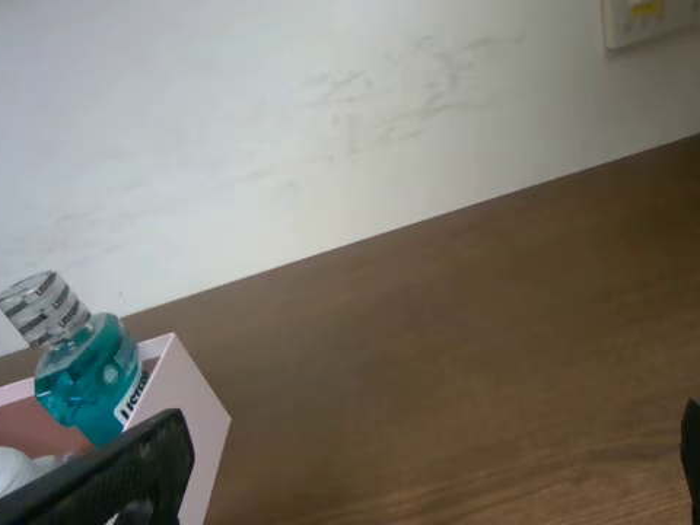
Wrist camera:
In this image, the bottle seen at (92,378) sits on the gripper's left.
For the fingertips to be even with the bottle seen at (92,378), the arm must advance 5.5in.
